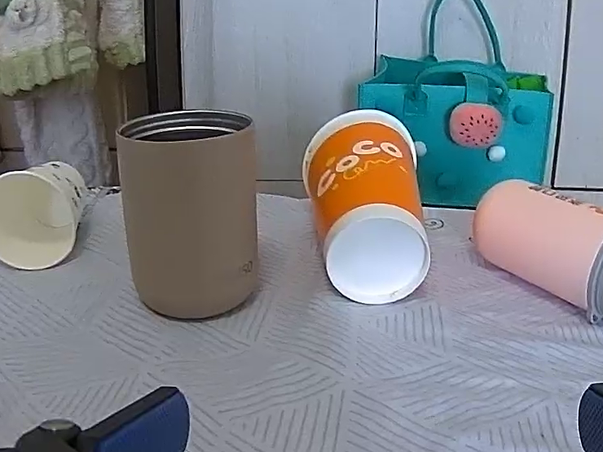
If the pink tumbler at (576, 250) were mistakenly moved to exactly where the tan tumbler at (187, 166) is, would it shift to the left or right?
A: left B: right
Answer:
A
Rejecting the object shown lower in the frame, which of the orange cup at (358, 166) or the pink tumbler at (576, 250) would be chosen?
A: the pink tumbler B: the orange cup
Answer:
B
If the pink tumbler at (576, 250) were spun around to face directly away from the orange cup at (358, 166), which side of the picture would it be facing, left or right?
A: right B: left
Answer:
A
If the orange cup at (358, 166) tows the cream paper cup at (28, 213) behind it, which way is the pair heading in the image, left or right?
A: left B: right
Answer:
B
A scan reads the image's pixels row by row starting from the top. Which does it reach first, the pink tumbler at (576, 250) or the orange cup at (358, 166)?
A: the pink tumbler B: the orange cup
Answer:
B
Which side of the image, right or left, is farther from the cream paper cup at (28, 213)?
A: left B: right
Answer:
B
